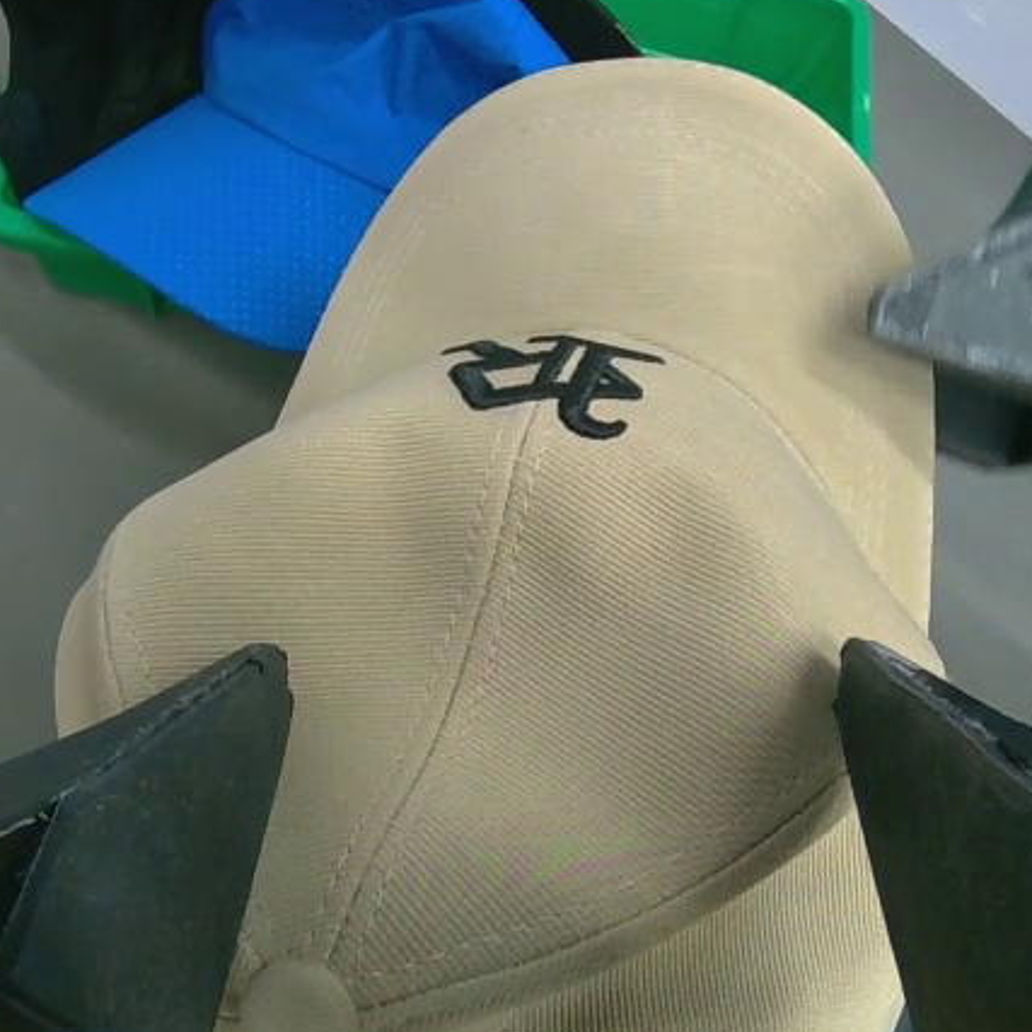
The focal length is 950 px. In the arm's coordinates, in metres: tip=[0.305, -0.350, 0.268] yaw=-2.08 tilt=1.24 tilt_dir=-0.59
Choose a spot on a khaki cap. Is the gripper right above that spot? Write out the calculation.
Khaki cap: at (564, 617)
Spot straight below the gripper: (555, 670)
Offset right in the picture ≈ 0.001 m
Offset up in the picture ≈ 0.009 m
Picture right, in the arm's axes = (cos(yaw), sin(yaw)) = (cos(-2.08), sin(-2.08)) = (-0.487, -0.873)
Picture up, in the arm's axes = (-sin(yaw), cos(yaw)) = (0.873, -0.487)
Move = offset right × picture right + offset up × picture up = 0.001 × (-0.487, -0.873) + 0.009 × (0.873, -0.487) = (0.007, -0.005) m
Target = tip + move = (0.305, -0.350) + (0.007, -0.005) = (0.312, -0.355) m
Length of the move = √(0.007² + (-0.005)²) = 0.009 m
Lined up (within 0.02 m)? 0.009 < 0.02, so yes
